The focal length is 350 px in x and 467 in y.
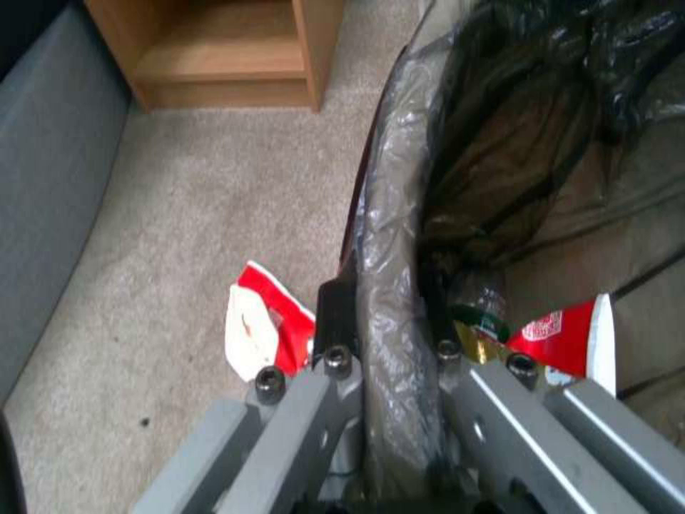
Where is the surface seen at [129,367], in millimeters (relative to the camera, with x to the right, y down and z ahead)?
(-300, 113, 492)

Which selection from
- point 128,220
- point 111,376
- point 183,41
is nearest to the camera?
point 111,376

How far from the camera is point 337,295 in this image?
123mm

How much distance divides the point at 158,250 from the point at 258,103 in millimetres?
302

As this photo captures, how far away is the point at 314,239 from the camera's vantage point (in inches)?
21.96

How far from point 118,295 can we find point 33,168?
178 mm

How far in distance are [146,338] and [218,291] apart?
113mm

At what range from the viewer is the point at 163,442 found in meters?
0.45

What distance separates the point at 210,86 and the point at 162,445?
526 mm

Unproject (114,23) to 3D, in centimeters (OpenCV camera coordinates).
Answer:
(-43.8, -34.6, 66.8)

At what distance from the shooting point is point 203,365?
0.49 metres

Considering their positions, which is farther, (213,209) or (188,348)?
(213,209)

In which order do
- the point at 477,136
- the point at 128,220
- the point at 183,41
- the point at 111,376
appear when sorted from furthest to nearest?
the point at 183,41 → the point at 128,220 → the point at 111,376 → the point at 477,136

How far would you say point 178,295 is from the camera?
0.55 m

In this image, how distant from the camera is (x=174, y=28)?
0.77 m

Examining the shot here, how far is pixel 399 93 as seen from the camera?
11.8 cm

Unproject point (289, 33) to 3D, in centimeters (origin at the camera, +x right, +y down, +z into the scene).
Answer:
(-10.4, -34.6, 70.5)

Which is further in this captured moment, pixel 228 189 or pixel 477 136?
pixel 228 189

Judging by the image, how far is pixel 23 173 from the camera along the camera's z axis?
0.49 meters

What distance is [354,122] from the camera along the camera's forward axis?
666 millimetres

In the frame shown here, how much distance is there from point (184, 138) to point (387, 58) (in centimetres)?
44.0

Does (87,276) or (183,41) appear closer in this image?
(87,276)

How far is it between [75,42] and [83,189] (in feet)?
0.61
